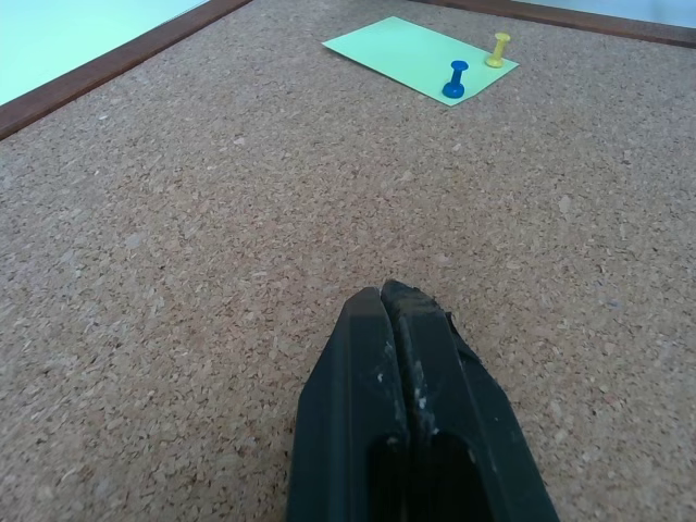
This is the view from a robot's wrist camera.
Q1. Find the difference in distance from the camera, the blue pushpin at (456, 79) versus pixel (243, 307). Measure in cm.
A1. about 6.3 cm

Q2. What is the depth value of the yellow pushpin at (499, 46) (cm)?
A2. about 18.5 cm

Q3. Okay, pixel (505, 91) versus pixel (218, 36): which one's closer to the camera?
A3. pixel (505, 91)

